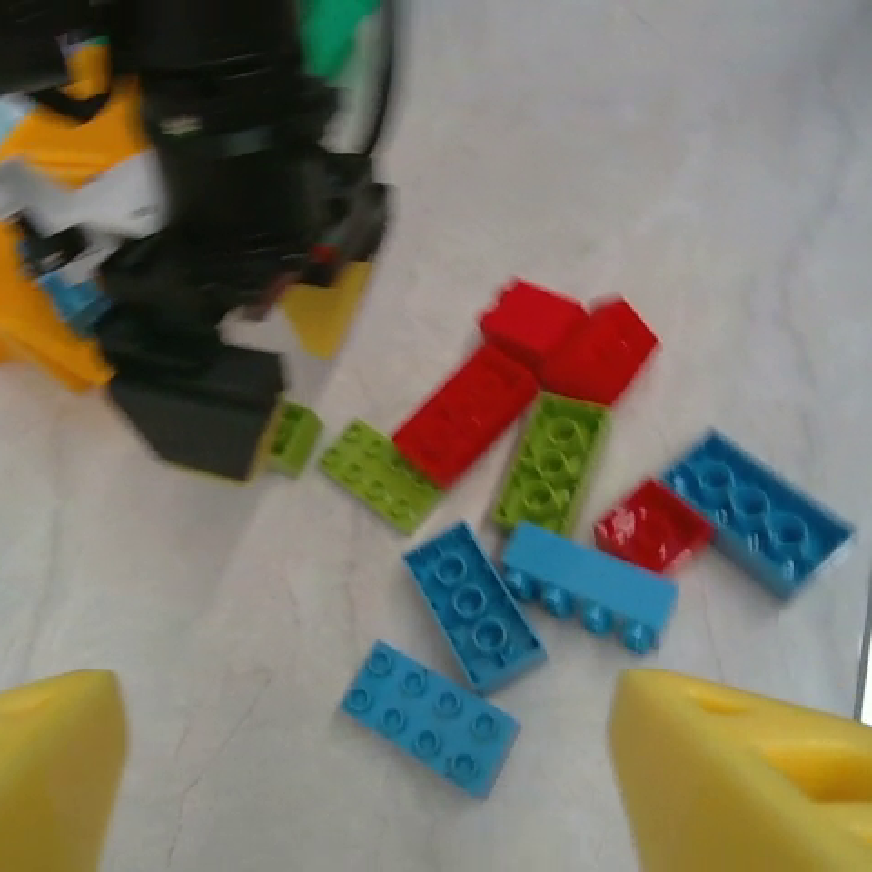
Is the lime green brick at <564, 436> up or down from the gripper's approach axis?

Down

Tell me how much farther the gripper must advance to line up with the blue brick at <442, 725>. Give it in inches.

5.0 inches

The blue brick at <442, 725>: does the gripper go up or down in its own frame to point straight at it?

Down

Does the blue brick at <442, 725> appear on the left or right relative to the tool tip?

Right

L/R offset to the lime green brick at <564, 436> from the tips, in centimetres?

9.0 centimetres right

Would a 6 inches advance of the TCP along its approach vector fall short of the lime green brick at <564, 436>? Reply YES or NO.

YES

